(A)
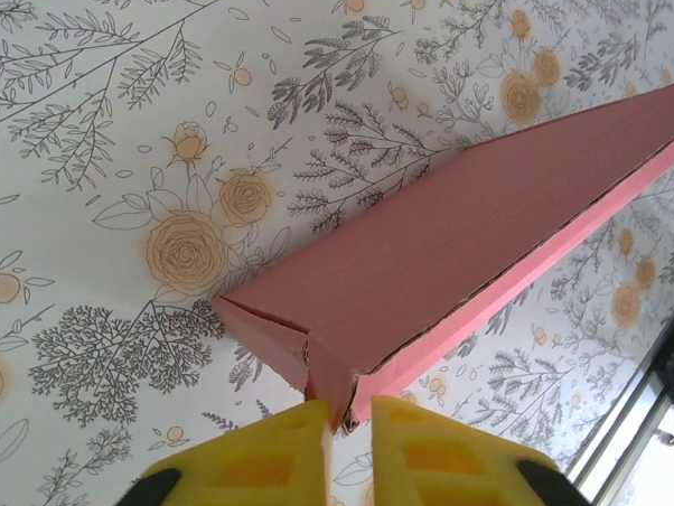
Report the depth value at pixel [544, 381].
Pixel [544, 381] sits about 327 millimetres away.
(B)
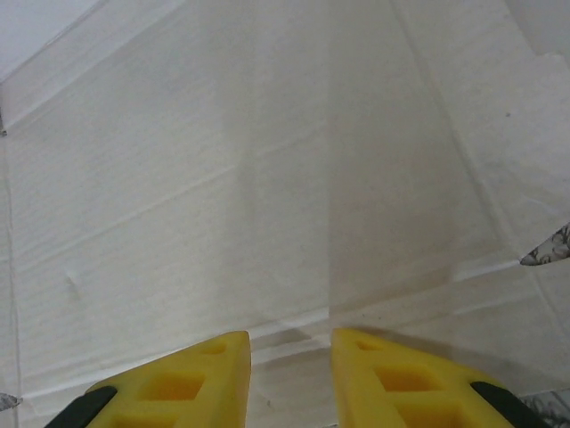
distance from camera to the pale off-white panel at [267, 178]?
Approximately 113 millimetres.
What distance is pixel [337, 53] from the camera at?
It's roughly 110 millimetres from the lens.
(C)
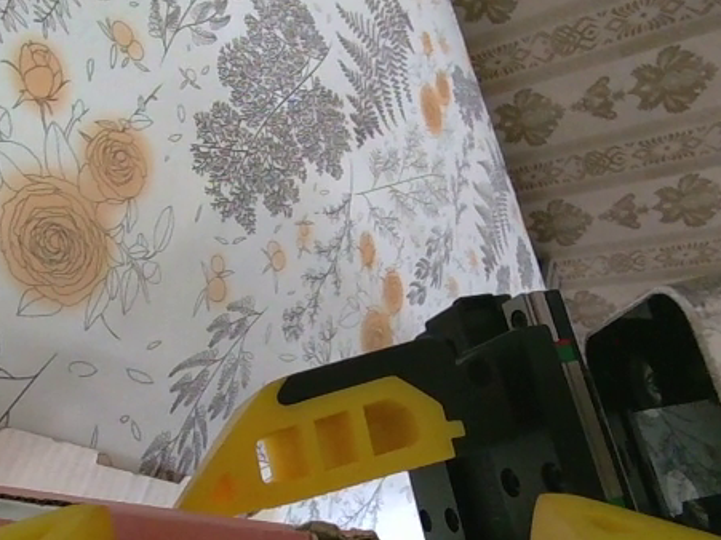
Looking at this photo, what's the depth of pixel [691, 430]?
Around 98 millimetres.
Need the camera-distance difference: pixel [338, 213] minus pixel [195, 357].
114 millimetres farther.
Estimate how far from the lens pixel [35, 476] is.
The depth is 181 millimetres.
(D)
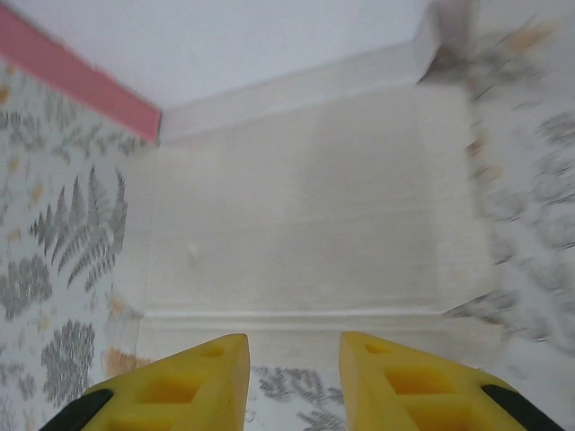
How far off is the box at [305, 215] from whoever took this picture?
About 210 millimetres.
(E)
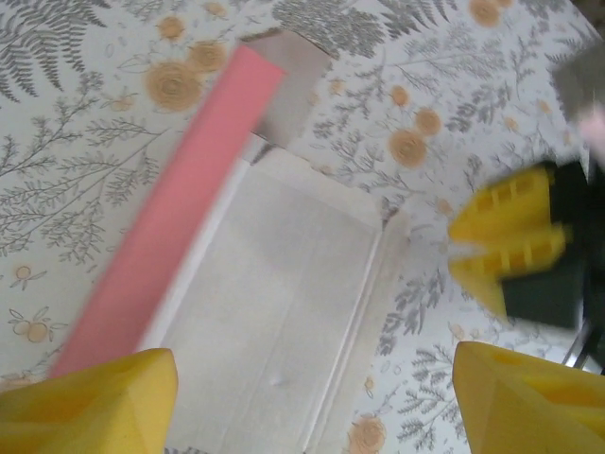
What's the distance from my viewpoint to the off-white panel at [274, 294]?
295 millimetres.
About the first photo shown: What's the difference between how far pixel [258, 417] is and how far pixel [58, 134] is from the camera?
Pixel [258, 417] is 36 millimetres farther back.
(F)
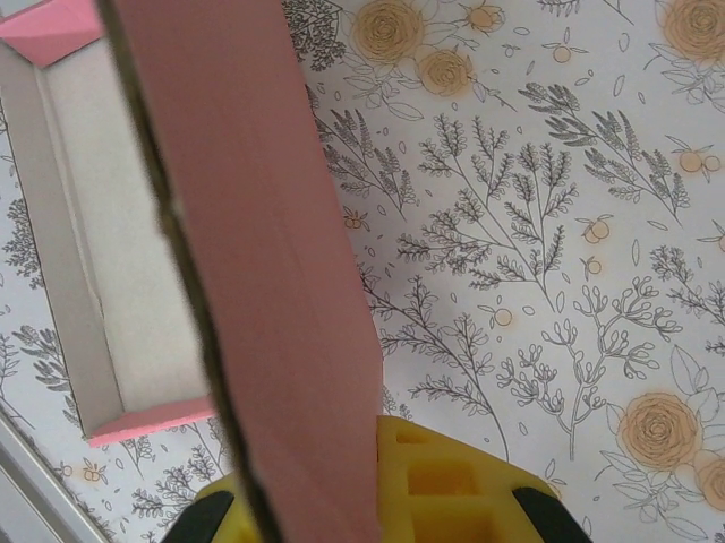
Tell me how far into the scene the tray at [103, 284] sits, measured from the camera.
226 millimetres or so.
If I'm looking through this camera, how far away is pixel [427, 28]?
Pixel [427, 28] sits about 249 millimetres away.
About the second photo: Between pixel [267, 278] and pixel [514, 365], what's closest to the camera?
Pixel [514, 365] is nearer.
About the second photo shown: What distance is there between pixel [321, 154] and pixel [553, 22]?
That's roughly 67 millimetres.
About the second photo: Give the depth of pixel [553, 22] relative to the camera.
Approximately 87 millimetres.
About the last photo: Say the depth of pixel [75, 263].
225 millimetres.
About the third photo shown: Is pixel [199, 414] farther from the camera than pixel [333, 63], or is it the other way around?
Pixel [333, 63] is more distant.
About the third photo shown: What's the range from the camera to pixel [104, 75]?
It's roughly 227 millimetres from the lens.
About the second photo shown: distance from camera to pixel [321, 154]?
It's 107 millimetres away.
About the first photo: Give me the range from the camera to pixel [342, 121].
260 millimetres, roughly.
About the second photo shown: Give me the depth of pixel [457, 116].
Close to 93 millimetres.
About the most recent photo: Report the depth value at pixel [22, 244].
The camera is 257 millimetres from pixel [22, 244].
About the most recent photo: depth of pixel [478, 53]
About 245 millimetres.
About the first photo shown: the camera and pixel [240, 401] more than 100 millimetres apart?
yep
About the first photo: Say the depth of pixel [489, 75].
It's 310 millimetres away.
